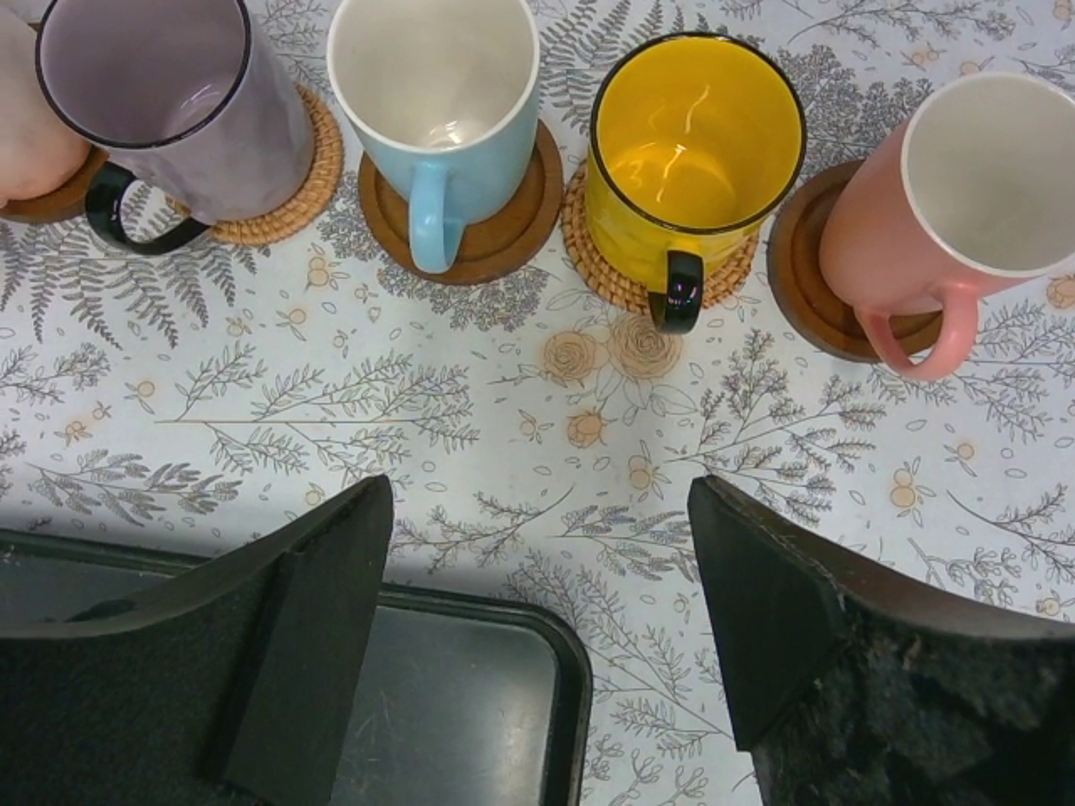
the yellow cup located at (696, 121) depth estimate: 318 mm
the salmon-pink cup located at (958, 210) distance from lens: 295 mm
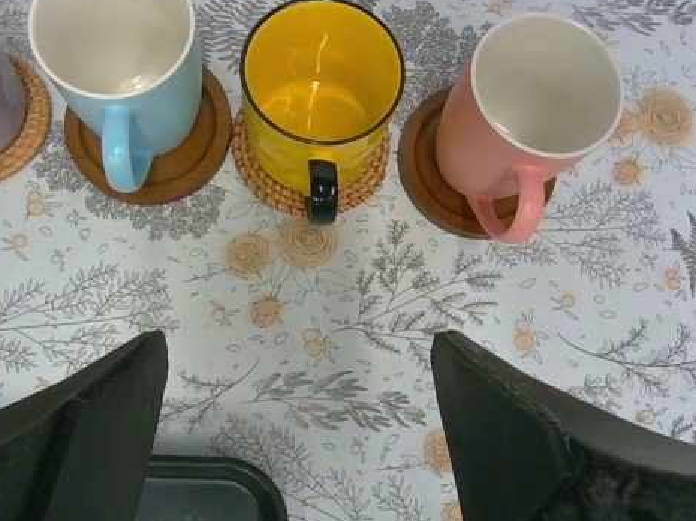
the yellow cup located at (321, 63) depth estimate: 367 mm
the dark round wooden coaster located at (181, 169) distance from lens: 383 mm
